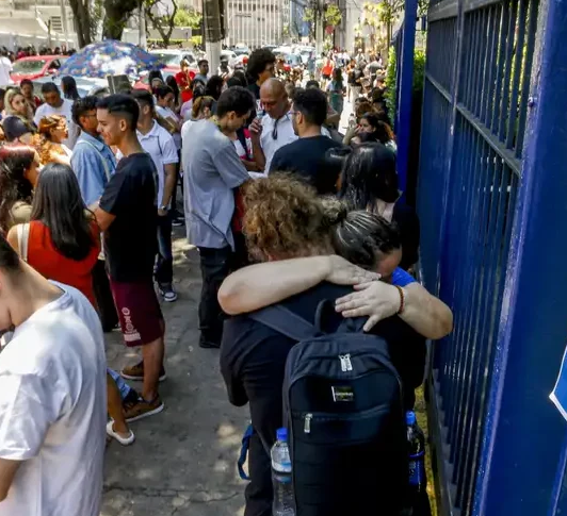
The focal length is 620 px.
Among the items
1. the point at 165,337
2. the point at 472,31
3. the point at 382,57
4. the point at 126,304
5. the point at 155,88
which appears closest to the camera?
the point at 472,31

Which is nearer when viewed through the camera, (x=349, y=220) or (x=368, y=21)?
(x=349, y=220)

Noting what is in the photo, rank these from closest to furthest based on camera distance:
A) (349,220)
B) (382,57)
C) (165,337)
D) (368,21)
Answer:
(349,220) < (165,337) < (382,57) < (368,21)

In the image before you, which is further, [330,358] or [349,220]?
[349,220]

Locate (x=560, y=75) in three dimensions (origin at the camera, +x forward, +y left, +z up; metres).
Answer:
(1.24, -0.55, 0.36)

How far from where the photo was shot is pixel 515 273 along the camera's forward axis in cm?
137

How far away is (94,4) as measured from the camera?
36.2m

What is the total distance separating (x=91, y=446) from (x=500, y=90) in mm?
1722

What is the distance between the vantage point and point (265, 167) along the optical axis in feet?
17.9

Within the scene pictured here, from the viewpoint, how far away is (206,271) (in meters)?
4.62

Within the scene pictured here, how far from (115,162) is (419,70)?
477cm

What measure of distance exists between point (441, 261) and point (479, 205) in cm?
105

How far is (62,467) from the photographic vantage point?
180 centimetres

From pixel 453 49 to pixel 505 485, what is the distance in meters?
2.44

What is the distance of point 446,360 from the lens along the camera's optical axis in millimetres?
3073

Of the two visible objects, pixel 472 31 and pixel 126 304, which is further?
pixel 126 304

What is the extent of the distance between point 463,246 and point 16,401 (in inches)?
70.4

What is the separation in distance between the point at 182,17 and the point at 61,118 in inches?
1811

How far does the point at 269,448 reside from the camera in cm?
175

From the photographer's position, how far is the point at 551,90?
4.13ft

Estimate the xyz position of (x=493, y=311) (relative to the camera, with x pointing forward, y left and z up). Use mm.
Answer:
(1920, -645, -164)

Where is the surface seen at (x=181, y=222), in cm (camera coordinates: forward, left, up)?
(771, 127, 44)

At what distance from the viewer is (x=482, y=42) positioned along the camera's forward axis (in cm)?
236
